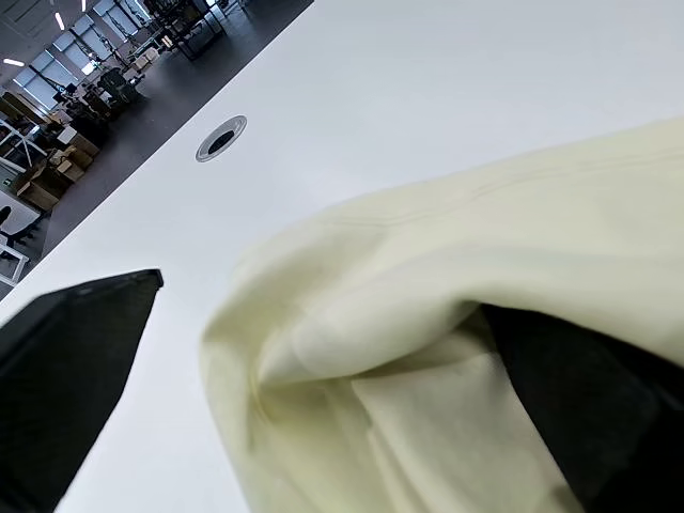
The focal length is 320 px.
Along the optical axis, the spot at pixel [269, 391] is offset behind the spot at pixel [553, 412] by 3.4cm.
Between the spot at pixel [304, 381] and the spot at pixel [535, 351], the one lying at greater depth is the spot at pixel [304, 381].
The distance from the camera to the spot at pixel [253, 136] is 31.1cm.
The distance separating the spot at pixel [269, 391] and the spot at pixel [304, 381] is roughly 1.3cm.
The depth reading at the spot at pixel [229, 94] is 42.0cm.
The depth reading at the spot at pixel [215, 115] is 39.8cm.
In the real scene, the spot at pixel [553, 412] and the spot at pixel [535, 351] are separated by 1.3cm, point to point.
